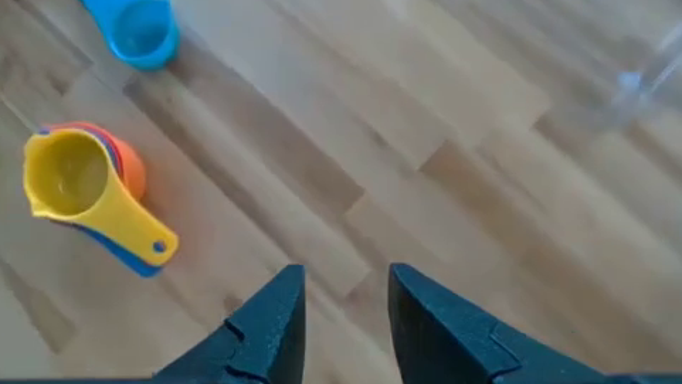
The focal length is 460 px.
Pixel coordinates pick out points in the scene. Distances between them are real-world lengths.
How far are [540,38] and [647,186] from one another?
15.1 cm

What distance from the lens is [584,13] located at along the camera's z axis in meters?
0.410

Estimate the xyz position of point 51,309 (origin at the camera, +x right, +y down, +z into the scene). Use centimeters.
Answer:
(-26.5, 10.8, 39.7)

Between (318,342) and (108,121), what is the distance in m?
0.278

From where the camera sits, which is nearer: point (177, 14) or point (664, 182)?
point (664, 182)

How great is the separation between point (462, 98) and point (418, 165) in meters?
0.069

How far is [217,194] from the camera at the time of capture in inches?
15.89

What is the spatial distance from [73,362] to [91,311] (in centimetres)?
4.9

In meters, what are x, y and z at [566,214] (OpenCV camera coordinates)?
(0.186, 0.019, 0.393)

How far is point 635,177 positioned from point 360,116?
0.761 feet

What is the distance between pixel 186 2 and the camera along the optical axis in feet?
1.391

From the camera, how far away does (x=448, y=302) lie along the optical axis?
0.274ft

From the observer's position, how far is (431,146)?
403 millimetres

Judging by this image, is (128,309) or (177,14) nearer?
(128,309)

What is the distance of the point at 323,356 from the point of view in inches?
15.24

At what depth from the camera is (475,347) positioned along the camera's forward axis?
2.63 inches

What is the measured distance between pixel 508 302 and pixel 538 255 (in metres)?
0.046

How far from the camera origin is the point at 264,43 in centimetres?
41.7

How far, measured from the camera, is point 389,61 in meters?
0.412

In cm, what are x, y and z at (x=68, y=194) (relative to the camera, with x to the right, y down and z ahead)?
(-23.1, 0.2, 37.1)
